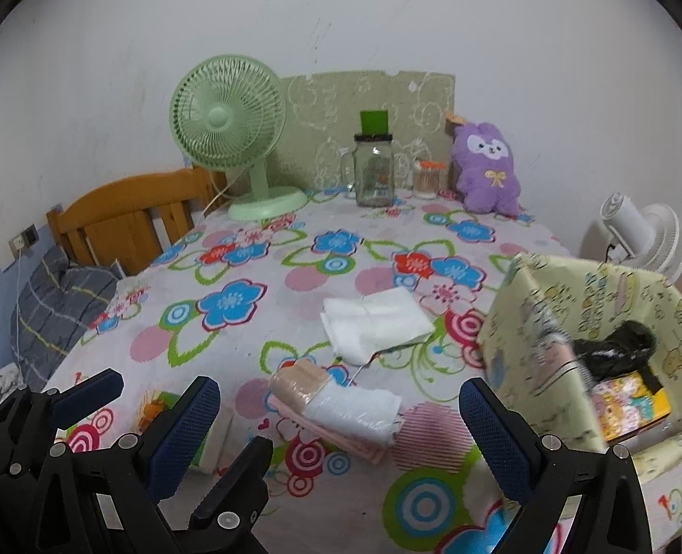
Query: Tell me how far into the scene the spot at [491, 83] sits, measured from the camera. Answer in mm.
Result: Its depth is about 477 mm.
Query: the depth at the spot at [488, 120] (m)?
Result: It's about 0.527 m away.
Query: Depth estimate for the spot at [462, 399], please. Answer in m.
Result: 0.102 m or so.
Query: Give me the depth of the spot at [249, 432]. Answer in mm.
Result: I'd estimate 179 mm.
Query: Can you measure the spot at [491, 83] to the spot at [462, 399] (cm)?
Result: Roughly 67.7 cm in a straight line.
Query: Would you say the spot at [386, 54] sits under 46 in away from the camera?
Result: Yes.
